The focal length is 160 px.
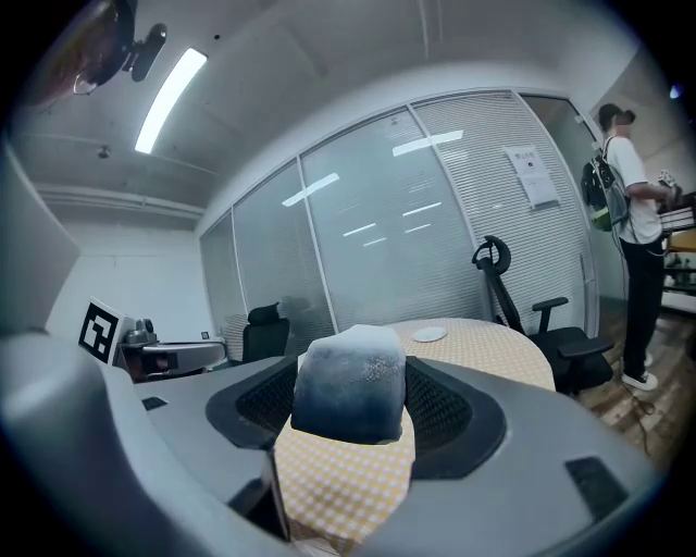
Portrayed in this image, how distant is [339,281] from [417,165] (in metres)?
1.01

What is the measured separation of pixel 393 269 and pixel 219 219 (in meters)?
2.29

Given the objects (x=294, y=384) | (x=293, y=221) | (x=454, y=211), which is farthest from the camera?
(x=293, y=221)

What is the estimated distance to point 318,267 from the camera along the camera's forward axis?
4.224 ft

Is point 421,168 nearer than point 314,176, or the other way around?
point 421,168

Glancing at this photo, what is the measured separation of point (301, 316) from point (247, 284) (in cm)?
77.9

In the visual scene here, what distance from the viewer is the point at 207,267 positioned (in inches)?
77.62

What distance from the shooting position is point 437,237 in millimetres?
968

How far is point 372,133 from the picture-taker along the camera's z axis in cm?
106.8

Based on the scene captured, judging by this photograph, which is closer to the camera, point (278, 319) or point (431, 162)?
point (431, 162)

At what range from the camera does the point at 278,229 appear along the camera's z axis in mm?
1419

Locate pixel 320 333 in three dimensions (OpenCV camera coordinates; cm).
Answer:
(-24.6, 46.1, 131.5)

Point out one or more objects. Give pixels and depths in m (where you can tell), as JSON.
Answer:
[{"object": "plate", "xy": [430, 334], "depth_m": 0.652}, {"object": "backpack", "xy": [597, 187]}, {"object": "small grey-blue block", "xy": [350, 383], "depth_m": 0.082}]

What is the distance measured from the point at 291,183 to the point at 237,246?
0.96 metres

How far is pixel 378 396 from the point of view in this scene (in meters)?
0.08

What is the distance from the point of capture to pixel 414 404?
7.4 cm

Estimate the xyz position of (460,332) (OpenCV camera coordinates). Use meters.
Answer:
(0.455, 0.223, 0.582)

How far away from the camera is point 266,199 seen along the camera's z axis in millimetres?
1469
